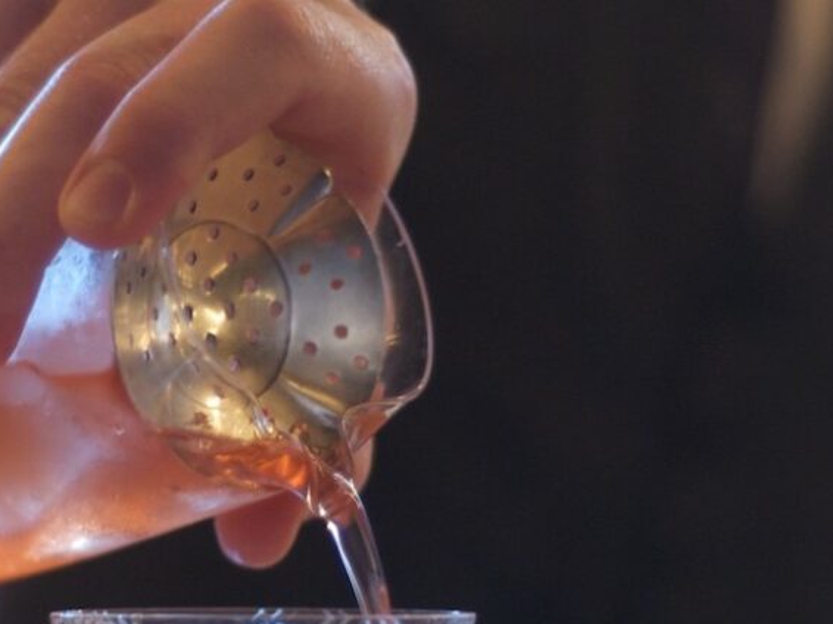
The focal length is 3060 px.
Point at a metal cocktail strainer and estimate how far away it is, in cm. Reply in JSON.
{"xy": [271, 311], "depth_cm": 63.3}
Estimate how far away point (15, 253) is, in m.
0.630
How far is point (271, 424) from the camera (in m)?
0.637
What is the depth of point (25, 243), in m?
0.632
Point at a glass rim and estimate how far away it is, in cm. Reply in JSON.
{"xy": [256, 614], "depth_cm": 59.4}
